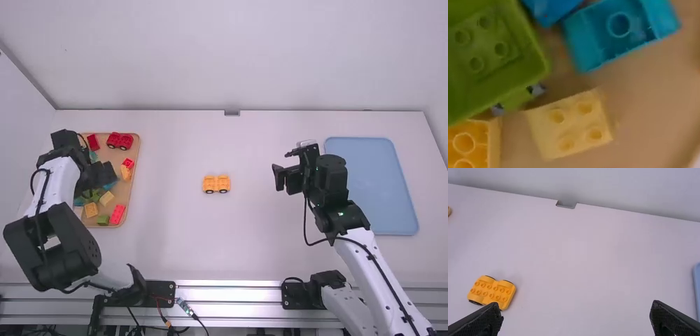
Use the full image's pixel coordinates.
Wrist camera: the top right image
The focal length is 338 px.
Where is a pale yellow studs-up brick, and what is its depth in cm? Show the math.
Position in the image: (569, 125)
Edges: (533, 138), (606, 114)
Span in the image = √((606 - 533)² + (138 - 114)²) = 77 px
Physical span ≈ 4.6 cm
Depth = focal length × physical span / span in the image = 338 × 4.6 / 77 = 20.2 cm
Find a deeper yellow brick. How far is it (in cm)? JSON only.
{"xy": [469, 156], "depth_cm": 19.9}
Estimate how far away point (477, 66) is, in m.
0.19
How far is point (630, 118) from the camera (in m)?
0.21
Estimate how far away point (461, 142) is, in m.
0.20
